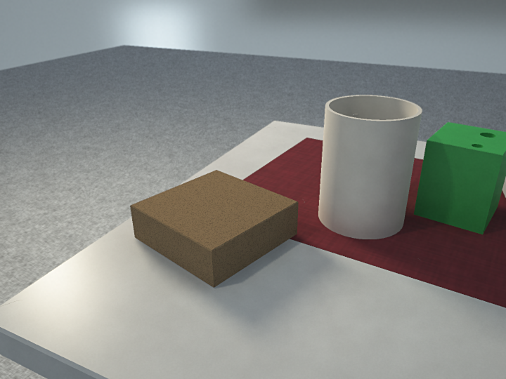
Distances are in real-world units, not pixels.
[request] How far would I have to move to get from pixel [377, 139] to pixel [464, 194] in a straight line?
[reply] 11 centimetres.
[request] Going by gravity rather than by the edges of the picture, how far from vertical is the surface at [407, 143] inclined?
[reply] 0°.
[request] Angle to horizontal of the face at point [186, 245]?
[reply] 90°.
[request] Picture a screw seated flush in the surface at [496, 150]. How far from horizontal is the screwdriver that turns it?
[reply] 88°.
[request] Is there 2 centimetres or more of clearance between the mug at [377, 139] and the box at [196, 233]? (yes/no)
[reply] Yes.
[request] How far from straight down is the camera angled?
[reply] 64°.
